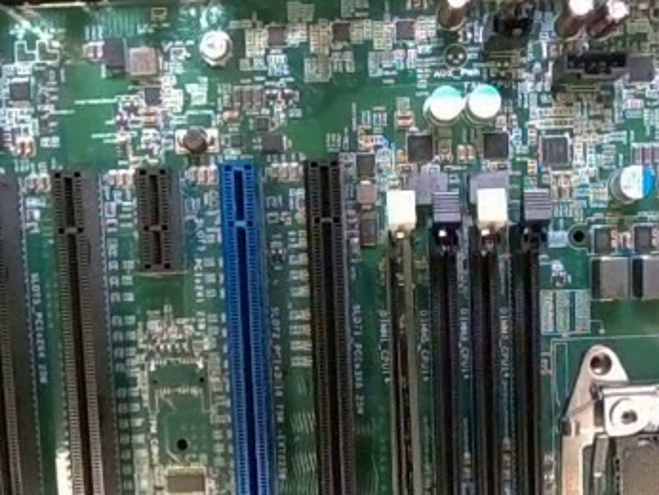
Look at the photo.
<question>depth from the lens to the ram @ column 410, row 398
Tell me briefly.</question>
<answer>The depth is 17.8 cm.</answer>
